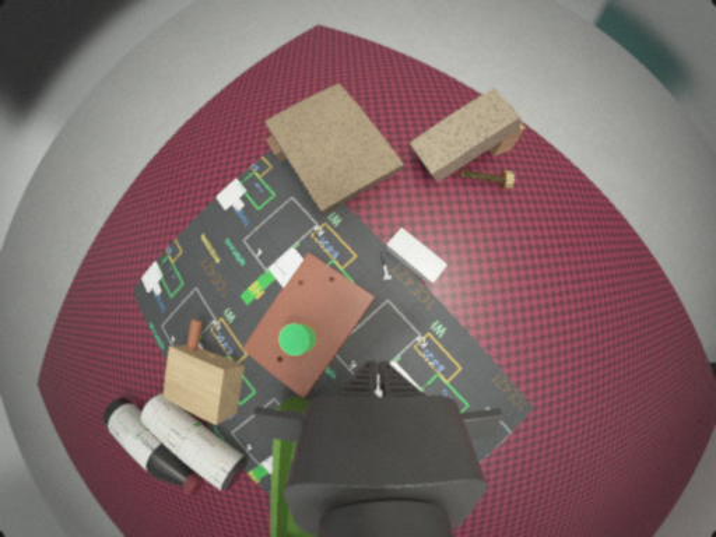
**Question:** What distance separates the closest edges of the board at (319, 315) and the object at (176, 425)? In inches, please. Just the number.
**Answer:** 4.1

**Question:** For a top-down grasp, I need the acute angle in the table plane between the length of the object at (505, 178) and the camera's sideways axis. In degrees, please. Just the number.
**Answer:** 5

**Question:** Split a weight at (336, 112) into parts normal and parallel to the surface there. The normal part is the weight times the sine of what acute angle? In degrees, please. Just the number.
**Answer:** 79

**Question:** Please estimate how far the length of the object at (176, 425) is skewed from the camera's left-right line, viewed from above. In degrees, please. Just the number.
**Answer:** 27

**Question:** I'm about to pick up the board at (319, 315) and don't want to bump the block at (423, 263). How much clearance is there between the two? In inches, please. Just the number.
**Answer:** 1.9

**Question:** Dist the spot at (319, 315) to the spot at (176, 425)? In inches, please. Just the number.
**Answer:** 8.3

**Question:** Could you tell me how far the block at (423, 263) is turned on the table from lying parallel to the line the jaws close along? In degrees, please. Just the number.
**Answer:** 40

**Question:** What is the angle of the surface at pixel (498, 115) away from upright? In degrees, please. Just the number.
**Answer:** 63

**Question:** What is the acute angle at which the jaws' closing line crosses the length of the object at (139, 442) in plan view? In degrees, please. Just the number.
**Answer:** 23

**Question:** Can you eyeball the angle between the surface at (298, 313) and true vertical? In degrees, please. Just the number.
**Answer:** 90

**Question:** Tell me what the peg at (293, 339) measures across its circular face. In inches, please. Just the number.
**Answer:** 1.1

